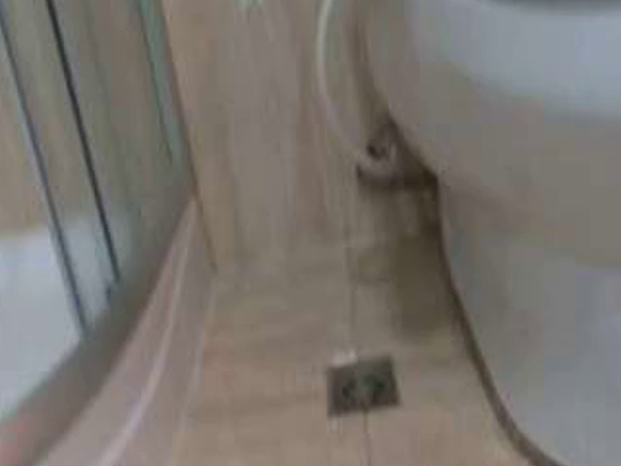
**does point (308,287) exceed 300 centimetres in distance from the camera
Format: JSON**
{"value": false}

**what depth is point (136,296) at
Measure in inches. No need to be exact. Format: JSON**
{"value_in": 33}

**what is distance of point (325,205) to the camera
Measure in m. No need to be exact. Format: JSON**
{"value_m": 1.21}

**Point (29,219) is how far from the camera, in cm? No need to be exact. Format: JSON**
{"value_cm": 120}

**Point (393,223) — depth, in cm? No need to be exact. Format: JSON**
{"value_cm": 123}

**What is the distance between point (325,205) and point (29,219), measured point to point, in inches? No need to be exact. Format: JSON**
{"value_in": 23}

